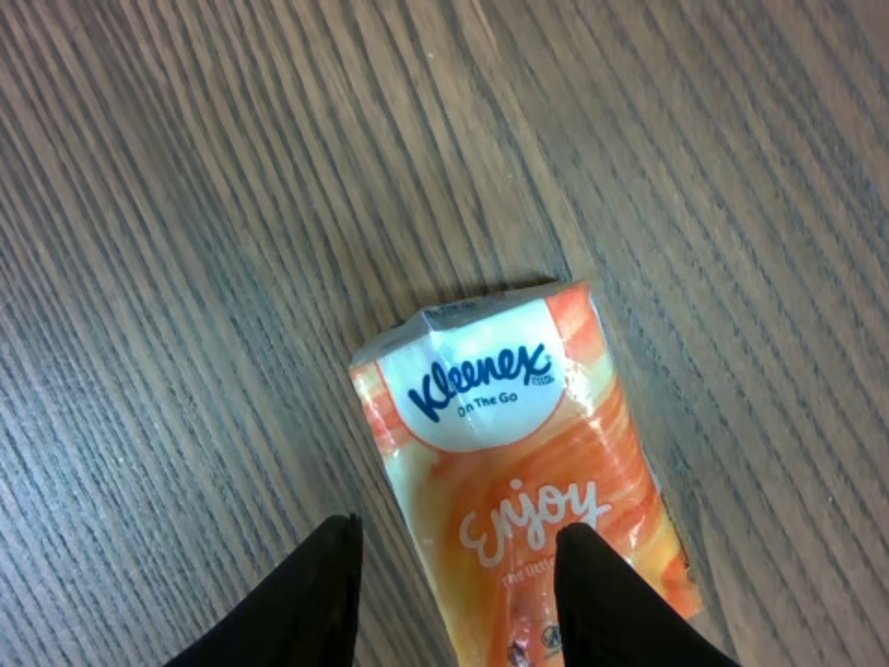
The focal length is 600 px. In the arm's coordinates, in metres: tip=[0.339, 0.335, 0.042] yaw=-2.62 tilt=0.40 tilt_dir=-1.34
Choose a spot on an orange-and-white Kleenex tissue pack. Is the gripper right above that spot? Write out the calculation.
Orange-and-white Kleenex tissue pack: at (488, 386)
Going straight down, the gripper lands at: (446, 507)
Error right in the picture ≈ 0.008 m
Error up in the picture ≈ 0.023 m
Picture right, in the arm's axes = (cos(yaw), sin(yaw)) = (cos(-2.62), sin(-2.62)) = (-0.867, -0.498)
Picture up, in the arm's axes = (-sin(yaw), cos(yaw)) = (0.498, -0.867)
Move = error right × picture right + error up × picture up = 0.008 × (-0.867, -0.498) + 0.023 × (0.498, -0.867) = (0.005, -0.024) m
Target = tip + move = (0.339, 0.335) + (0.005, -0.024) = (0.344, 0.311) m
Distance to move = √(0.005² + (-0.024)²) = 0.025 m
Lined up (within 0.02 m)? 0.025 ≥ 0.02, so no
